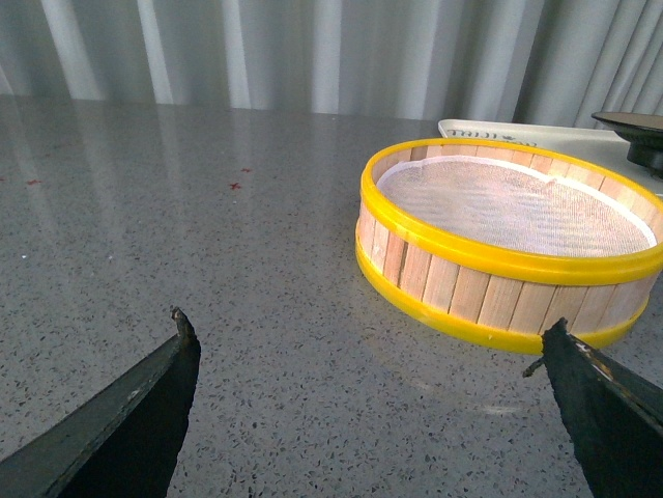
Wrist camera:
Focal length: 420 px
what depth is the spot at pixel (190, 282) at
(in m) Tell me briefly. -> Looking through the camera, the spot at pixel (190, 282) is about 0.292 metres away.
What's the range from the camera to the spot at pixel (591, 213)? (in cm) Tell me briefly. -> From where the picture was taken, the spot at pixel (591, 213) is about 34.3 centimetres away.
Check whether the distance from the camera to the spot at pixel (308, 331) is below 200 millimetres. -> No
